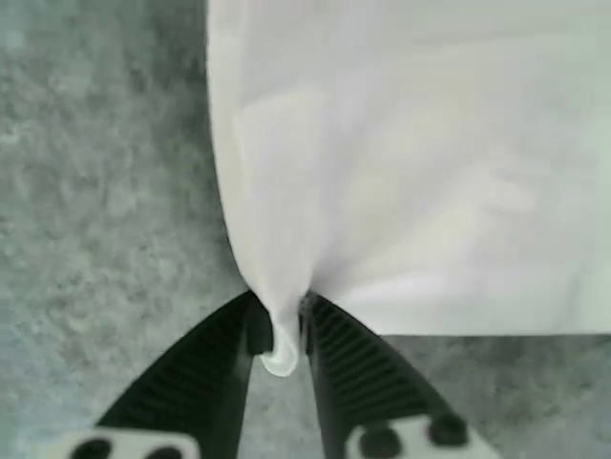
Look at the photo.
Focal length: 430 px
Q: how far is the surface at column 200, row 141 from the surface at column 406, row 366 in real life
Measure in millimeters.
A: About 65 mm.
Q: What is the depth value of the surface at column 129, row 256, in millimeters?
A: About 109 mm.
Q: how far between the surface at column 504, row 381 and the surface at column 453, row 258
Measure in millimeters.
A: About 74 mm.
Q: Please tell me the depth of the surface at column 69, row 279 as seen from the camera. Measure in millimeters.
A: About 112 mm.
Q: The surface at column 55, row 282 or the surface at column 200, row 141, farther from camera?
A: The surface at column 55, row 282.
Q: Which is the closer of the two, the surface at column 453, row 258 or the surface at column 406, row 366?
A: The surface at column 406, row 366.
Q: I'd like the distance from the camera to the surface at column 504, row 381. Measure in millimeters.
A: About 161 mm.
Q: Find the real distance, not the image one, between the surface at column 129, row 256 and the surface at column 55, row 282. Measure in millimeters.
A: About 22 mm.
